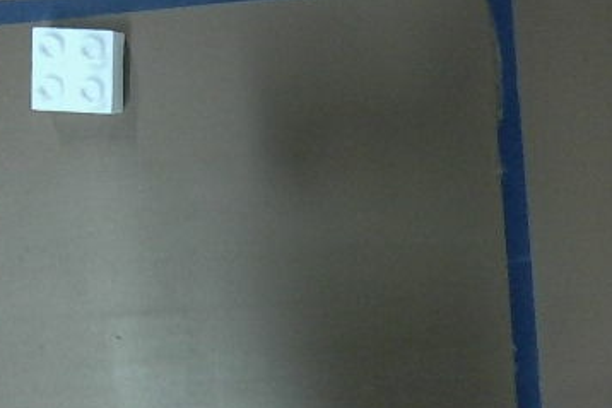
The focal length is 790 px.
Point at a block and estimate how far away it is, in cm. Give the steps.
Position in the image: (74, 60)
Edge pixels: (33, 69), (122, 72)
Size in the image = √((122 - 33)² + (72 - 69)²) = 89 px
Actual size ≈ 3.4 cm
Distance from the camera = focal length × actual size / size in the image = 790 × 3.4 / 89 = 30.2 cm
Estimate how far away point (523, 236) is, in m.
0.324
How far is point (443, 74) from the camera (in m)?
0.319
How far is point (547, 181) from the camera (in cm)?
32.2
